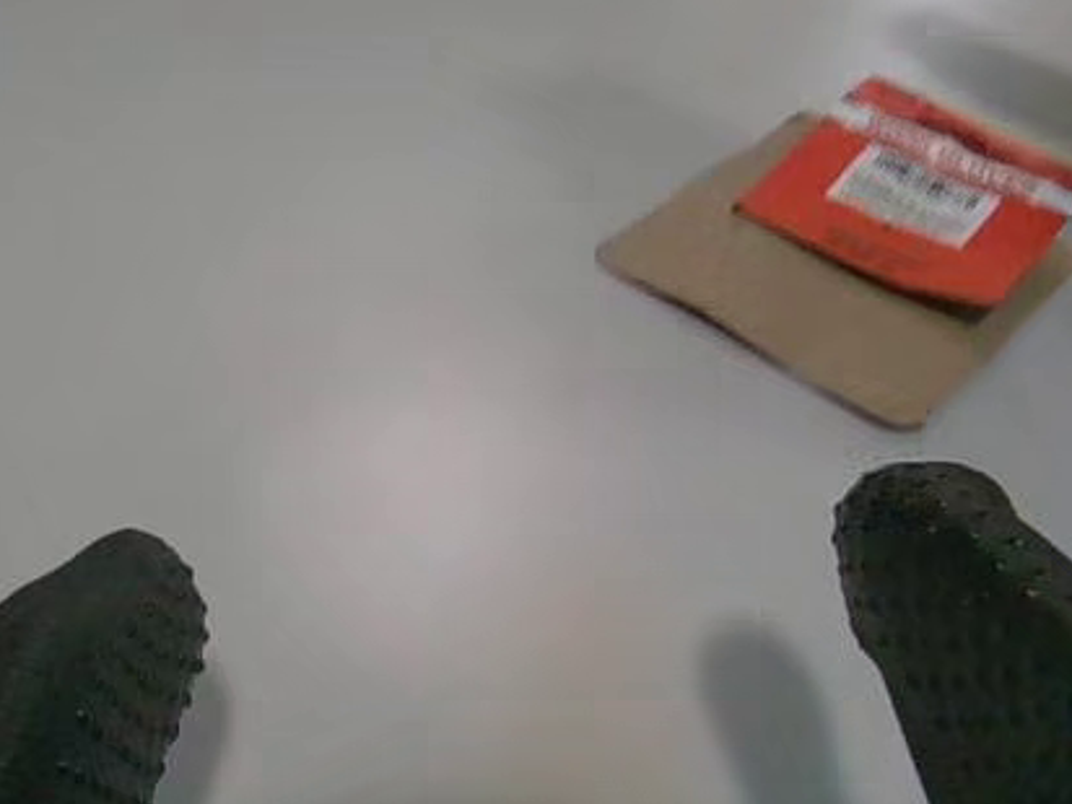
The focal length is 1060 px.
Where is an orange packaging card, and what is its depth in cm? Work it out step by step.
Location: (899, 188)
Edge pixels: (802, 142), (1042, 254)
Size in the image = sqrt((1042 - 802)^2 + (254 - 142)^2) = 265 px
Physical size: about 5.1 cm
Distance from the camera = focal length * physical size / size in the image = 1060 * 5.1 / 265 = 20.4 cm
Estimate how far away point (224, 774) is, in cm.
12.1
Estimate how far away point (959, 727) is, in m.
0.084
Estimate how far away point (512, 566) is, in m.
0.140
